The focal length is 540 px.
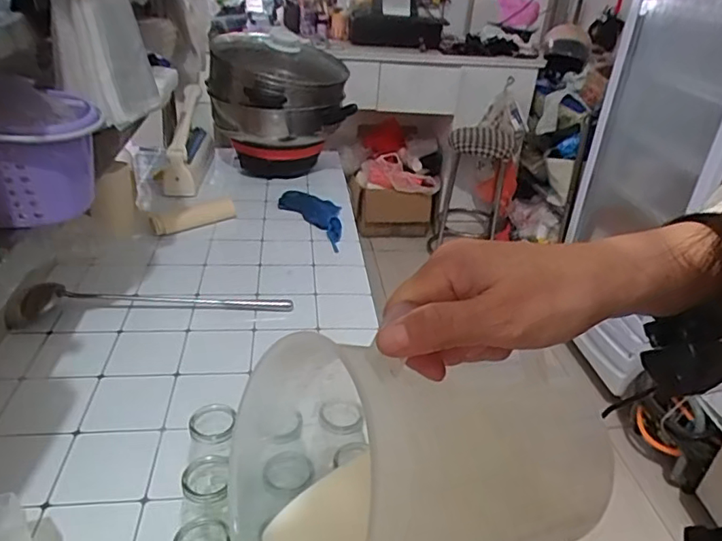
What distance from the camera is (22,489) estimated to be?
1.925 ft

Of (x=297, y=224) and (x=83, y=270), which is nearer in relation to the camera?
(x=83, y=270)

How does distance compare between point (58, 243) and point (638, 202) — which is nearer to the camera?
point (58, 243)

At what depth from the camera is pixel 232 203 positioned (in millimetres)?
1256

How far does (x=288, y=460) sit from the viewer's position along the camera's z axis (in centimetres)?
47.2

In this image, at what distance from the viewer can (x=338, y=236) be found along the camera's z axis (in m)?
1.140

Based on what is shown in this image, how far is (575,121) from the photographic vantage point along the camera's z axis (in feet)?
7.558

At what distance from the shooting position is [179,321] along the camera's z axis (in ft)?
2.825

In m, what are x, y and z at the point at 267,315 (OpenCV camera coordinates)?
(-0.151, 0.072, 0.879)

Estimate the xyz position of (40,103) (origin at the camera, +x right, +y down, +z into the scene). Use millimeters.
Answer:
(-378, -197, 641)

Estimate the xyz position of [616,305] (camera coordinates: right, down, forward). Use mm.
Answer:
(128, 18, 272)

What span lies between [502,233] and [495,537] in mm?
2441

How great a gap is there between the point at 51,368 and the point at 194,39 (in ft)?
4.077

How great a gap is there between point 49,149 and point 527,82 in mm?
2479

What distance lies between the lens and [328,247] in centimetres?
109.5

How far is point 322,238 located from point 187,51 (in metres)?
0.897

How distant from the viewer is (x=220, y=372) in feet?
2.514

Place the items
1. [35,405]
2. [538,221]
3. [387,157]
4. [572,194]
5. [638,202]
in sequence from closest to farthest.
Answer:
[35,405] → [638,202] → [572,194] → [538,221] → [387,157]

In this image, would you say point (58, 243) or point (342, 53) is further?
point (342, 53)

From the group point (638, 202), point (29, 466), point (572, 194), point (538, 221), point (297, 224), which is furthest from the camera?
point (538, 221)

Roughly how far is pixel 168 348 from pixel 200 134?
980mm

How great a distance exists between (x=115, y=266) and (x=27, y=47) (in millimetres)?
432

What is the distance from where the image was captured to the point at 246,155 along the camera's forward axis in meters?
1.397
